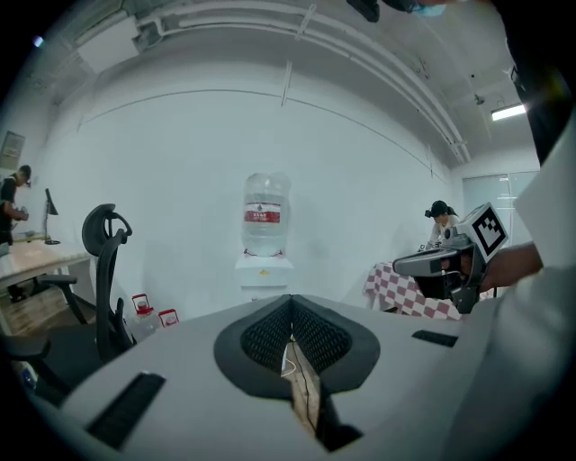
Q: If I'm looking through this camera, how far away is the dispenser at x=264, y=275? Roughly is fine.
A: 25 in
Q: Please determine how far apart the surface at x=405, y=282 and the dispenser at x=264, y=275 are. Roughly is fine.
A: 41 in
Q: 30 in — is the surface at x=335, y=146 closer than that to the camera? True or false?
A: false
Q: Pick the nearer of the surface at x=167, y=260 and the surface at x=355, y=232.
A: the surface at x=167, y=260
Q: farther from camera: the surface at x=405, y=282 or the surface at x=310, y=348?
A: the surface at x=405, y=282
Q: Does the camera see the surface at x=229, y=220 from a shorter distance than the surface at x=351, y=210? True or false?
A: true
Q: Between the surface at x=351, y=210 and the surface at x=335, y=146, what's the distance? Roughly is fine.
A: 23 in
